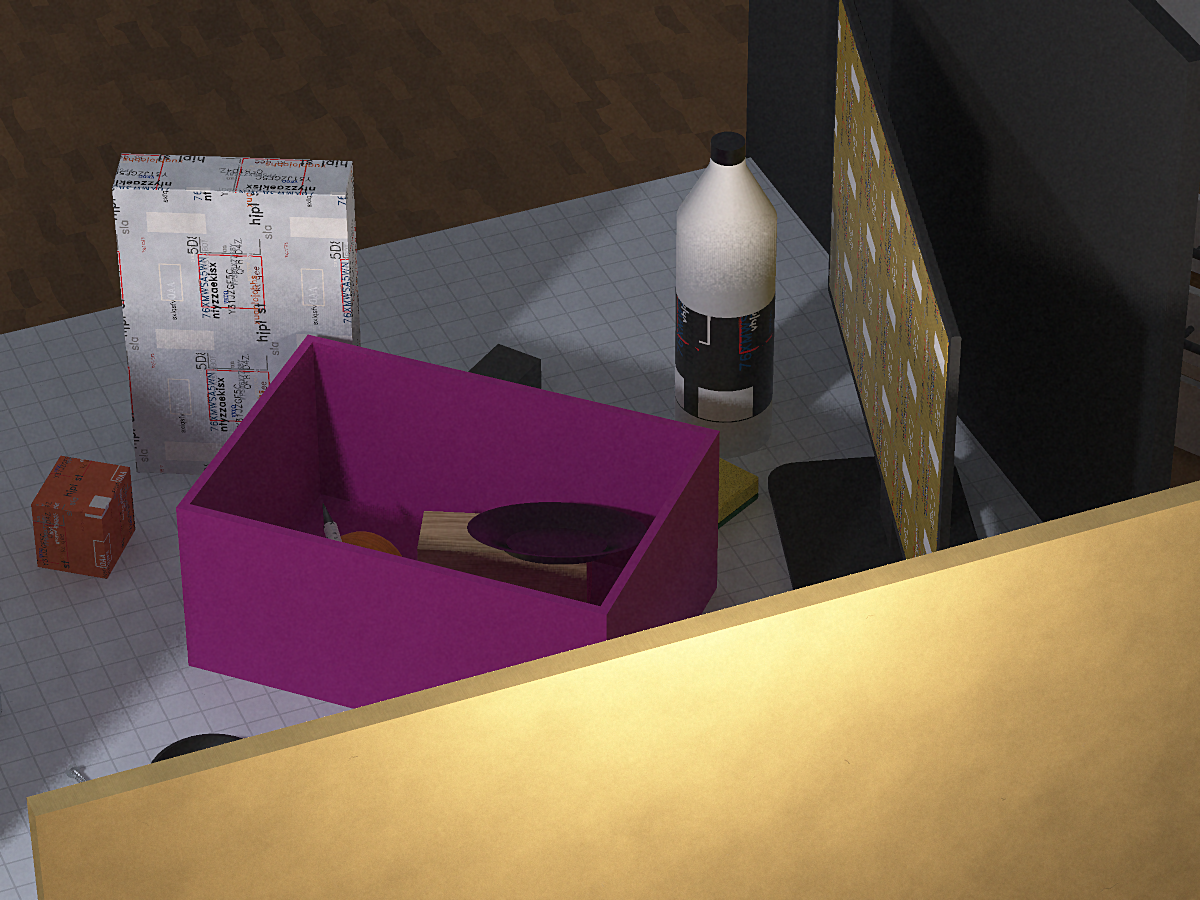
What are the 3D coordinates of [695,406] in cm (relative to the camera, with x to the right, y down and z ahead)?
(8.5, -3.9, 387.3)

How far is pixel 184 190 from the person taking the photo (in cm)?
369.4

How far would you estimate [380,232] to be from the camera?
5524 mm

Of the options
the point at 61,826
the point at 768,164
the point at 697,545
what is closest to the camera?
the point at 61,826

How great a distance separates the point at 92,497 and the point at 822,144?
809 mm

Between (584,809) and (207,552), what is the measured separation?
0.665 metres

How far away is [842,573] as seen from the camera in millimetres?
3751

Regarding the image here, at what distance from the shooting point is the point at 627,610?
3510mm

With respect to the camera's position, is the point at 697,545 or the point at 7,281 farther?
the point at 7,281

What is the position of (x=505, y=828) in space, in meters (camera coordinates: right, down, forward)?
(-0.065, 0.262, 3.002)

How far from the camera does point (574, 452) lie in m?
3.712

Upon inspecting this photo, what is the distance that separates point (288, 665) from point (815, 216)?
2.672 feet

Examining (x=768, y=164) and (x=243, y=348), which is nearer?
(x=243, y=348)

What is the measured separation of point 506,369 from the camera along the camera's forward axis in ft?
12.956

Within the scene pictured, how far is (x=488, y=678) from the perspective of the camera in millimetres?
2934

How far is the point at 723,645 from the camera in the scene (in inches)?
117.46

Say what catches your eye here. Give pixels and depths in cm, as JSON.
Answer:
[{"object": "bottle", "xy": [726, 302], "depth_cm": 379.3}, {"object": "box", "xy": [83, 517], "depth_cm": 372.7}]

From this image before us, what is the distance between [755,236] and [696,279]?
6.8 cm
